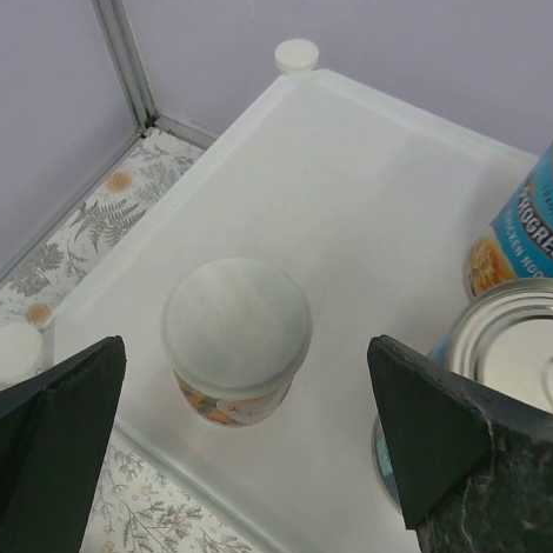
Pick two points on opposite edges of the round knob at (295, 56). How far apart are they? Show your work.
Physical size ≈ 3.4 cm
Opposite edges: (275, 56), (318, 56)
Size in the image = 318 - 275 = 43 px
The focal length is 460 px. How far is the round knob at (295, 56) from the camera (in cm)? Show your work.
Distance from the camera = focal length · physical size / size in the image = 460 · 3.4 / 43 = 36.4 cm
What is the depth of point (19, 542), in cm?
8.1
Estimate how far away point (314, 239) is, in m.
0.300
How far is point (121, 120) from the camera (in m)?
0.779
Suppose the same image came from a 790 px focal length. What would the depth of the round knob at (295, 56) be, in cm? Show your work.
Distance from the camera = focal length · physical size / size in the image = 790 · 3.4 / 43 = 62.5 cm
